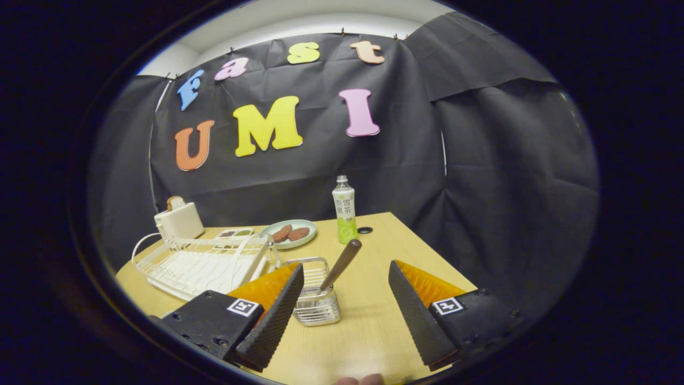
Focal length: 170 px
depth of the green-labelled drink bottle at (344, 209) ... 45.9 centimeters
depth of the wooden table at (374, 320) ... 19.6 centimeters
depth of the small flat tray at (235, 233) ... 56.7 centimeters
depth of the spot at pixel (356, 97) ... 70.3 centimeters
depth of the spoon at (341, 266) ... 16.6 centimeters
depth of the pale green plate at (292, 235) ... 53.3 centimeters
